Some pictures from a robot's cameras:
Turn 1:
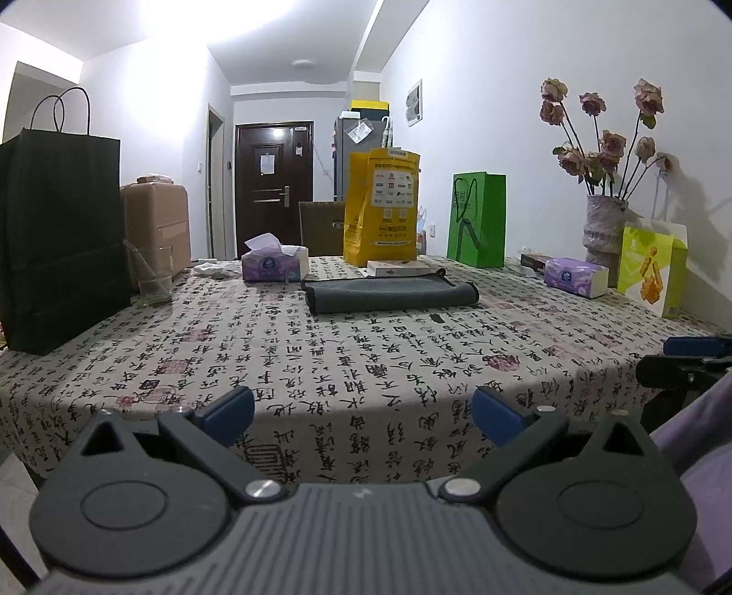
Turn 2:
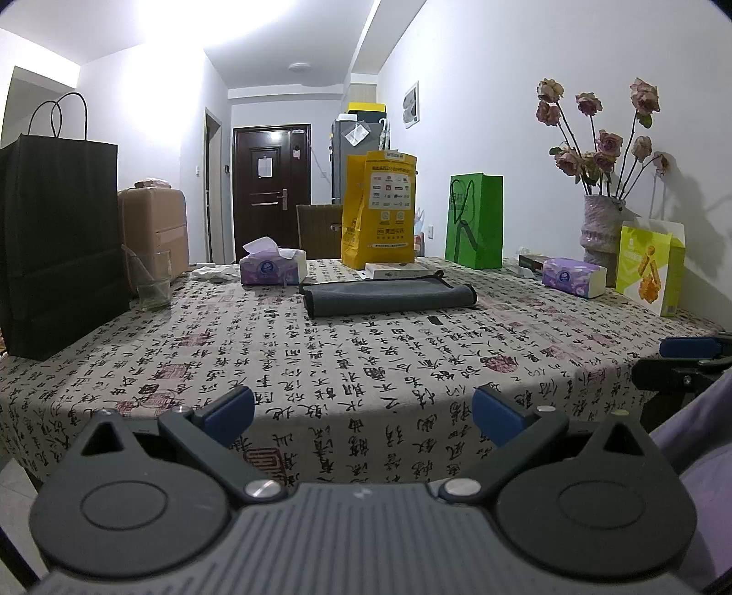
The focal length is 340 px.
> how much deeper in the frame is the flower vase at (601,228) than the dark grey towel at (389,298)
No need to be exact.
0.17 meters
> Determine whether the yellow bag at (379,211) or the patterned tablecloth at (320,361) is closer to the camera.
The patterned tablecloth
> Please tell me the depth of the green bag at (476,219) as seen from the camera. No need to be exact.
0.89 meters
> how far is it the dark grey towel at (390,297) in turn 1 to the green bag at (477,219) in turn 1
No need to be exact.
0.50 meters
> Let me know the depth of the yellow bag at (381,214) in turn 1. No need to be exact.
0.84 meters
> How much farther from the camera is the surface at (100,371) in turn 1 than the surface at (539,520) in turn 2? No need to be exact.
0.26 meters
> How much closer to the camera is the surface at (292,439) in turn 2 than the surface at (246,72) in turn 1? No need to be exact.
3.22 meters
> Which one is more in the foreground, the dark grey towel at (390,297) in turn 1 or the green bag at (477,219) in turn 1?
The dark grey towel
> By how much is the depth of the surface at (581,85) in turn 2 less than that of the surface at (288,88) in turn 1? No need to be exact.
3.29 meters
